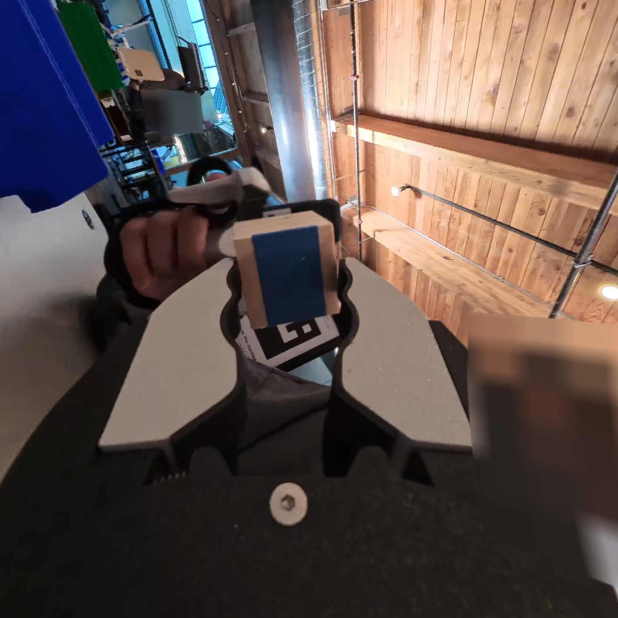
> Which has more distance from the camera: the wooden cube located at (288, 269) or the spot at (27, 22)?
The spot at (27, 22)
> Which has more distance from the camera: the spot at (397, 462) or the spot at (599, 115)?
The spot at (599, 115)
> Which has more distance from the camera: the spot at (18, 178) or the spot at (163, 312)?
The spot at (18, 178)
> Which has more distance from the camera: the spot at (501, 230) or the spot at (282, 219)?
The spot at (501, 230)
